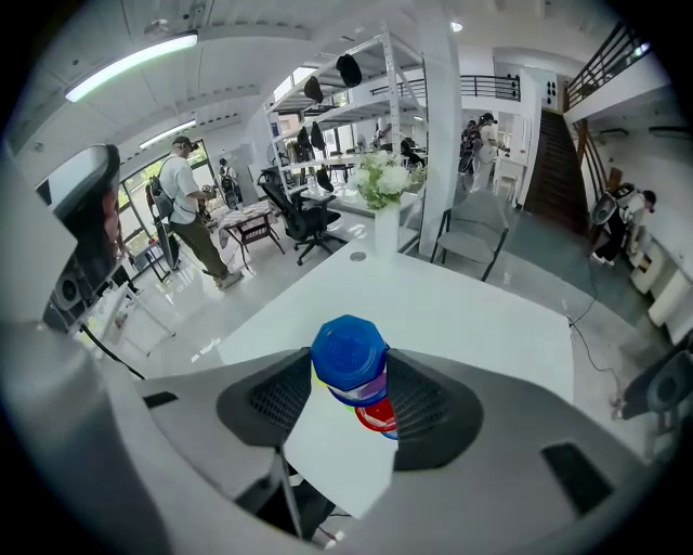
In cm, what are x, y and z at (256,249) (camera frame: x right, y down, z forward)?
(-144.4, -33.0, 227.9)

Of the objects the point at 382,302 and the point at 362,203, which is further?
the point at 362,203

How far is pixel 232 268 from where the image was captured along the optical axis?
2.00m

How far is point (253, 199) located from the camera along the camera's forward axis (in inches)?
165.90

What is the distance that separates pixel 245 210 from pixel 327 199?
3.760ft

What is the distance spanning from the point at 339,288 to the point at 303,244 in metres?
1.72

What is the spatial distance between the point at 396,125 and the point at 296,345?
1211mm

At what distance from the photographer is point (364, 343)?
0.11 metres

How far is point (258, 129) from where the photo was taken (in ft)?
10.87

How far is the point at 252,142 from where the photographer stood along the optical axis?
342.9 centimetres

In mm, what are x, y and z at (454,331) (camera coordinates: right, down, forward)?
(227, 131, 312)

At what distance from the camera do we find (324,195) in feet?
5.34

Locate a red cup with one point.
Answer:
(376, 415)

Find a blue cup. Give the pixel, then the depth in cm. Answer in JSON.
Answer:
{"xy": [350, 350], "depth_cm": 10.5}

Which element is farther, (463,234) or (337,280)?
(463,234)

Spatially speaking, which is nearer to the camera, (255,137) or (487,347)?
(487,347)

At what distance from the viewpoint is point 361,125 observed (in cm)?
473.3

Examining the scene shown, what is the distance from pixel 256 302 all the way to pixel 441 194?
2001 millimetres

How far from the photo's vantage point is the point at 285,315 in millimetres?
397

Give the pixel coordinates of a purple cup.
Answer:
(376, 385)
